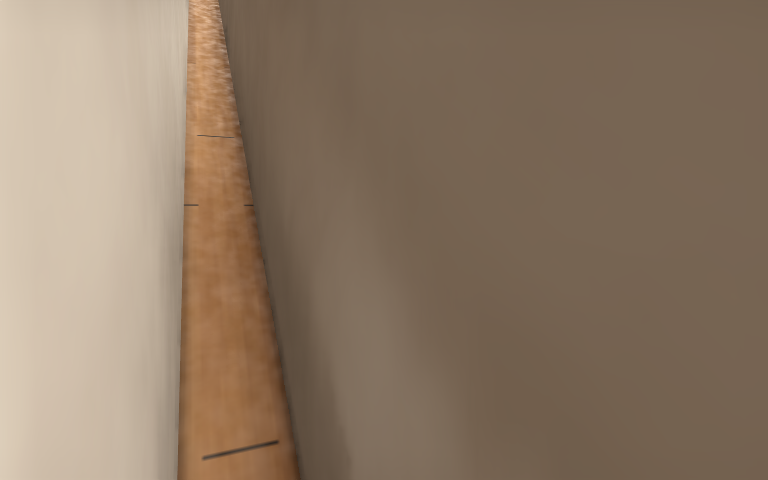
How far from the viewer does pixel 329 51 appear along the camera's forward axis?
49.9cm

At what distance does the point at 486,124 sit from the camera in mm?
229

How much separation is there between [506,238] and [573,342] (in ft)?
0.202

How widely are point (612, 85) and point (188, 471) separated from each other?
0.832m

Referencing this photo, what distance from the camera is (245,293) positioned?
103.4 cm

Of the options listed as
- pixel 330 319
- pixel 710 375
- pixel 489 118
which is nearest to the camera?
pixel 710 375

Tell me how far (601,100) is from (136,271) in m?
0.366

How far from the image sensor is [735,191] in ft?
0.402

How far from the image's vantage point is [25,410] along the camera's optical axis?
0.134 meters

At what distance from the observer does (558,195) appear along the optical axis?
0.184 metres

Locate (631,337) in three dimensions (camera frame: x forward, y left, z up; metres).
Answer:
(0.154, -0.092, -0.036)

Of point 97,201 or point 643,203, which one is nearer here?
point 643,203

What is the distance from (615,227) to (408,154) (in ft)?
0.600

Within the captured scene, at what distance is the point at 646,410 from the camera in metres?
0.150

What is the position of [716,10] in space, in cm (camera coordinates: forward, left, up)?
(12.6, -10.1, 7.0)

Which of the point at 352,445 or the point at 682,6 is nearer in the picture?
the point at 682,6

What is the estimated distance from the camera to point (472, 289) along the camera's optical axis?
245 millimetres

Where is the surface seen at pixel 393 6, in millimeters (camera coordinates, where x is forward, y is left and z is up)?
(332, -8, 188)

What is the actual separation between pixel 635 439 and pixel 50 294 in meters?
0.228

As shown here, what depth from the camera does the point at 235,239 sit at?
117.4 centimetres

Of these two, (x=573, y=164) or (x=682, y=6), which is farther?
(x=573, y=164)

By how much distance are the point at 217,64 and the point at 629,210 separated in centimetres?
237.4

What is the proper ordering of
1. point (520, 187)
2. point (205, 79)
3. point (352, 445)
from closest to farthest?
1. point (520, 187)
2. point (352, 445)
3. point (205, 79)
